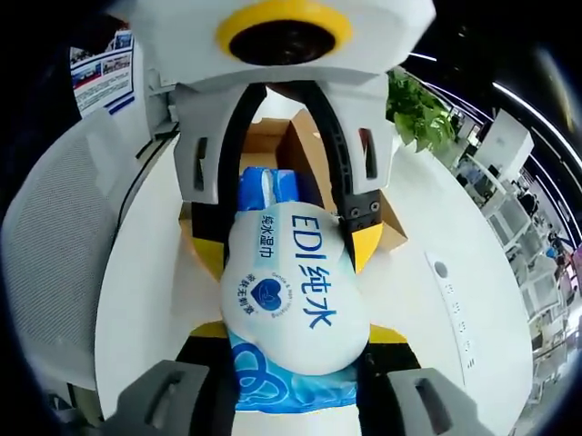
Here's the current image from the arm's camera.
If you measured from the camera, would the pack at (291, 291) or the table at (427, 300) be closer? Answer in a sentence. Comparing the pack at (291, 291) with the table at (427, 300), the nearer to the camera is the pack.
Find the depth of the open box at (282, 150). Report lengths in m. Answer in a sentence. The z-distance from the camera to the open box at (282, 150) is 0.401 m.
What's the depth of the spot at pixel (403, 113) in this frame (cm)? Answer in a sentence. Relative to the camera, the spot at pixel (403, 113) sits at a depth of 40.7 cm.
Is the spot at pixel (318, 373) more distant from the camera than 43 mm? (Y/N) Y.
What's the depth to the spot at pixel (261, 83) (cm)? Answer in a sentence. The z-distance from the camera to the spot at pixel (261, 83) is 6.8 cm.
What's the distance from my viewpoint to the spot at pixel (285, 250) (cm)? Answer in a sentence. In this image, the depth of the spot at pixel (285, 250) is roughly 10.1 cm.
